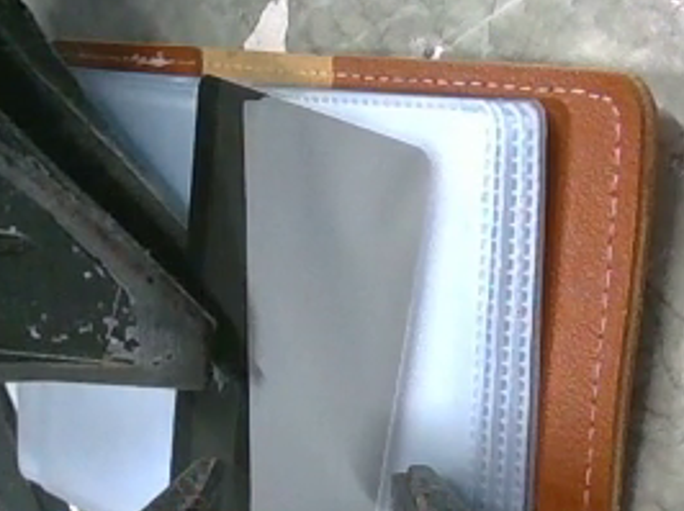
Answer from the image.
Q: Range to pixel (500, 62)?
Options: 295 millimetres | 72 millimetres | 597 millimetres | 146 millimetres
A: 146 millimetres
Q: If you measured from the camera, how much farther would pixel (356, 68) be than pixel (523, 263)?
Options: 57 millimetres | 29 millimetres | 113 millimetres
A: 29 millimetres
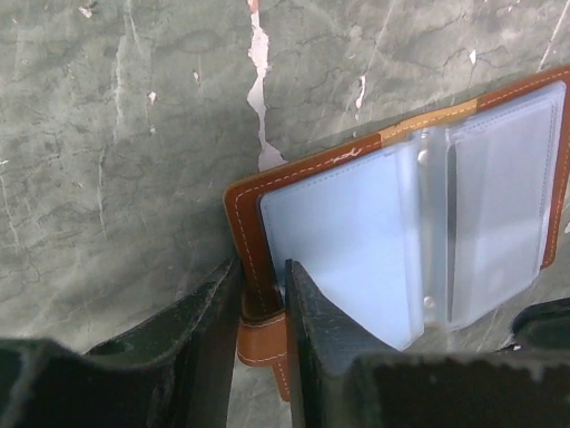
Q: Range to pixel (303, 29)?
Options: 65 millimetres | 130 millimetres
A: 130 millimetres
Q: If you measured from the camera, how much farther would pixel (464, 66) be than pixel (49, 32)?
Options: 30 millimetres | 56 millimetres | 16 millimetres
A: 56 millimetres
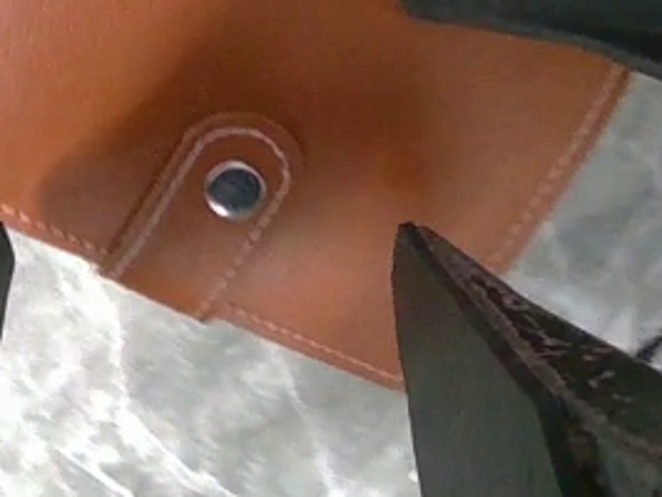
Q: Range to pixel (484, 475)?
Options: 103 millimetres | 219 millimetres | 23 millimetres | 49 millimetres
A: 103 millimetres
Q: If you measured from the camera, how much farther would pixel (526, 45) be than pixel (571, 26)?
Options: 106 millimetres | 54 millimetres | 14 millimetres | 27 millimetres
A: 27 millimetres
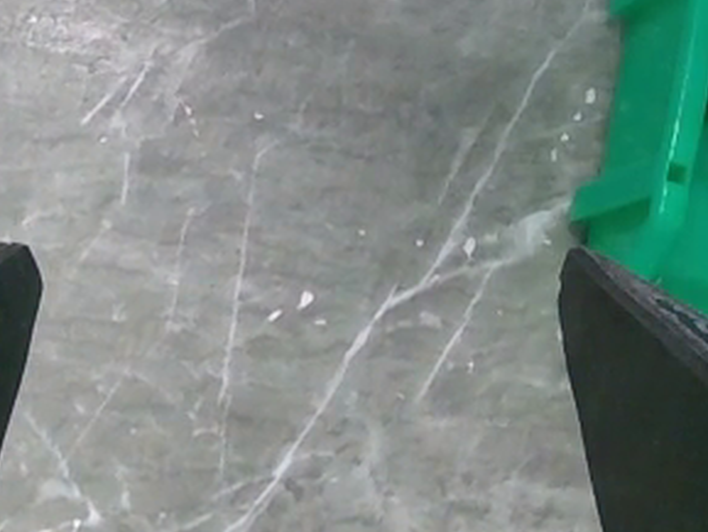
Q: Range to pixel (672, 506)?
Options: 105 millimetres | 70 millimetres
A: 105 millimetres
